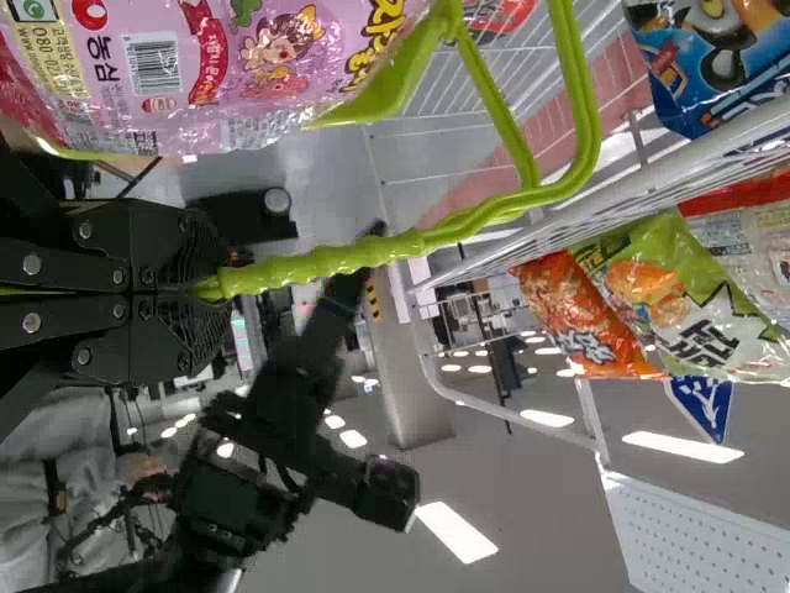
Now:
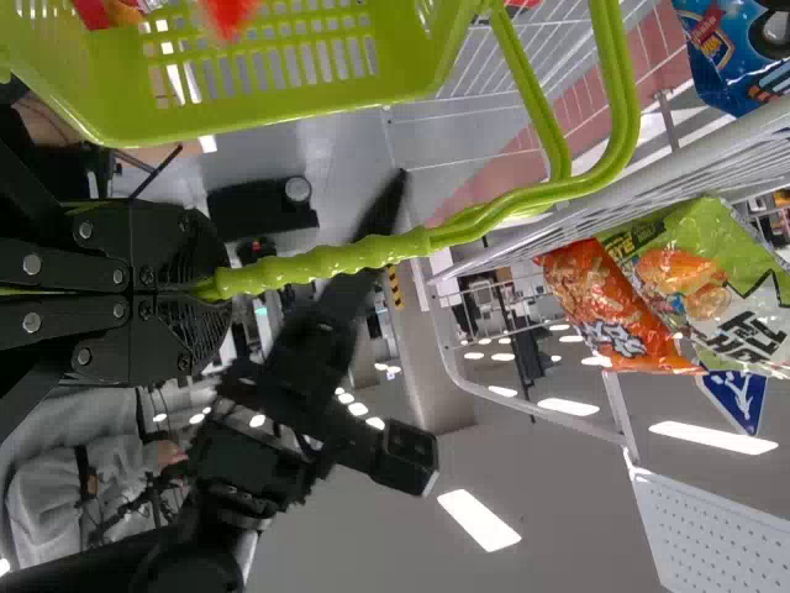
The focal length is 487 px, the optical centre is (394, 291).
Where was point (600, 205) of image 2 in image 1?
[571, 219]
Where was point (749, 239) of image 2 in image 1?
[706, 252]
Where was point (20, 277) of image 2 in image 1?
on the gripper
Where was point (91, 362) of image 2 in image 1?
on the gripper
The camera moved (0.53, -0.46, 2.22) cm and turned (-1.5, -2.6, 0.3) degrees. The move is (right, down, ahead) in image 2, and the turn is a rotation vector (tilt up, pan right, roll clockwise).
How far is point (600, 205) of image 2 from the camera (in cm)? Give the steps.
Same point in image 1: (571, 219)
Lens distortion: small
Without the rotation = (571, 219) rotated by (1.5, 2.6, -0.3) degrees = (597, 204)
Disparity in x = 597 - 600 = -3 px, too small to triangulate
Depth ≈ 40.7 cm
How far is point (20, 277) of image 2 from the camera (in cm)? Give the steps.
Same point in image 1: it moves with the camera, so can't triangulate
Depth ≈ 11.1 cm
